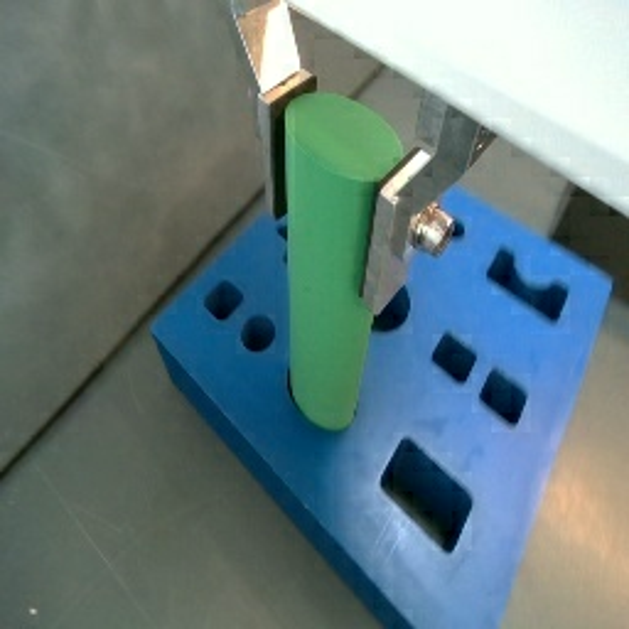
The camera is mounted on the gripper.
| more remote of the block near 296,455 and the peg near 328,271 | The block. |
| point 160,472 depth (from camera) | 258 mm. |
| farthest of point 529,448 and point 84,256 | Point 84,256. |
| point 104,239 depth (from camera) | 295 mm. |
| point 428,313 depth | 258 mm. |
